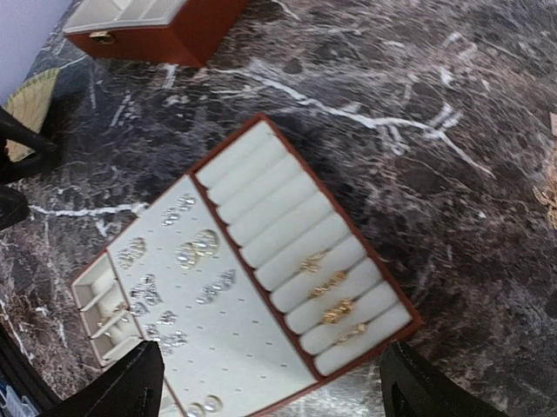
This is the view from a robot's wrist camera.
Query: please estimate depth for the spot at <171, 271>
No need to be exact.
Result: 18 cm
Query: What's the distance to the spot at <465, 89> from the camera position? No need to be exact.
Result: 16 cm
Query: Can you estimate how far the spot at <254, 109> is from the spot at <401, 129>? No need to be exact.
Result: 11 cm
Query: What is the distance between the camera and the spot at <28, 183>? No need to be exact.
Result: 31 cm
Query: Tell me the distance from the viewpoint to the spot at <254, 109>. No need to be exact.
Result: 21 cm
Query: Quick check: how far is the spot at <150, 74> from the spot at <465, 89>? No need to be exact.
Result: 28 cm
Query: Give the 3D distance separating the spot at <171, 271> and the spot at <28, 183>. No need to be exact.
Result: 31 cm
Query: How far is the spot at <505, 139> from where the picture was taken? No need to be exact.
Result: 15 cm
